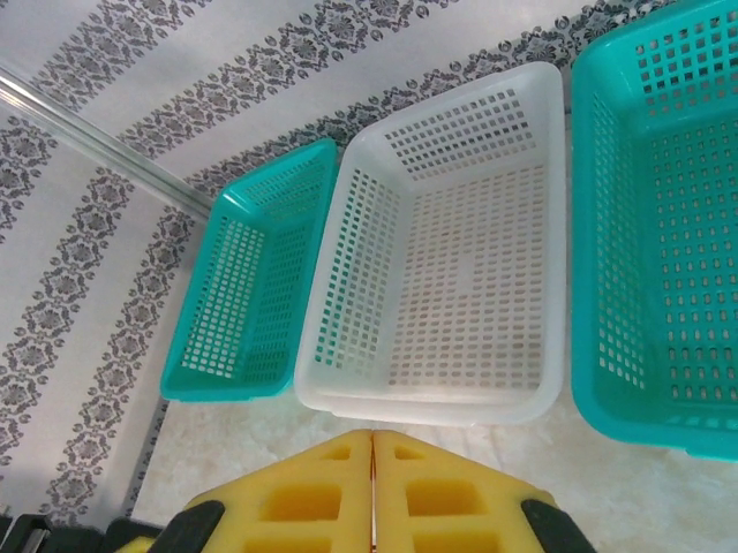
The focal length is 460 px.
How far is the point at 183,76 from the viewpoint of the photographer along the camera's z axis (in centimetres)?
62.0

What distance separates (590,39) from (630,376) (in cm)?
34.5

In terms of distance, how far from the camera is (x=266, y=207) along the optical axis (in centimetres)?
75.3

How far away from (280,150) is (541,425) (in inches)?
22.15

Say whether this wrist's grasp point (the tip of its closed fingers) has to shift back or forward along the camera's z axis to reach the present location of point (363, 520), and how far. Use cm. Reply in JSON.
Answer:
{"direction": "back", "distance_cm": 3.4}

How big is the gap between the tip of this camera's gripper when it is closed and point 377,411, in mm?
302

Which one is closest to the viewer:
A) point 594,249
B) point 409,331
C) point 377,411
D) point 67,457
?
point 594,249

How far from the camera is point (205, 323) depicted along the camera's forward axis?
661 mm

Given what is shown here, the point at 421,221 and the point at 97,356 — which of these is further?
the point at 97,356

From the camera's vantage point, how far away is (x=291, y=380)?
466mm

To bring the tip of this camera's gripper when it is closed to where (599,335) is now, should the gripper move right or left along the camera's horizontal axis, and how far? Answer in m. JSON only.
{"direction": "right", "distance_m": 0.160}

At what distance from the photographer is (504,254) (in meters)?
0.489

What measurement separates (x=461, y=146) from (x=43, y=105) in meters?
0.655

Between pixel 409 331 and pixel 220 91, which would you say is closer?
pixel 409 331

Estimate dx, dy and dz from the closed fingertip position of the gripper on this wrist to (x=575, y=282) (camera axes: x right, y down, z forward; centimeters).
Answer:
(15.0, -3.4, 23.6)

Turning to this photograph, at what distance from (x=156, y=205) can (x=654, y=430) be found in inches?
34.11

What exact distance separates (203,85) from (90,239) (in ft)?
1.135

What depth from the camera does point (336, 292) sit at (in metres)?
0.499

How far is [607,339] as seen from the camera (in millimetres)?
323

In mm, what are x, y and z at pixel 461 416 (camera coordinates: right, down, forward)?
(69, 101, 339)

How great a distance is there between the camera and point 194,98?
2.159 feet

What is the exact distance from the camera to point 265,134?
706 millimetres

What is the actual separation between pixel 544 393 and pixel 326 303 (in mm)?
250

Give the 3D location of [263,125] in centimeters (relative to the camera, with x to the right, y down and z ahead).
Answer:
(-16.1, -23.8, 68.7)

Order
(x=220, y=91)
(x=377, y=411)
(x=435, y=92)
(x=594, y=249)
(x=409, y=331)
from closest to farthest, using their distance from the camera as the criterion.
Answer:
1. (x=594, y=249)
2. (x=377, y=411)
3. (x=409, y=331)
4. (x=435, y=92)
5. (x=220, y=91)

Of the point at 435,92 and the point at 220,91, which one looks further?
the point at 220,91

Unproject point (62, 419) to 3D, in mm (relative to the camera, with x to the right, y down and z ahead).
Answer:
(-489, 221, 717)
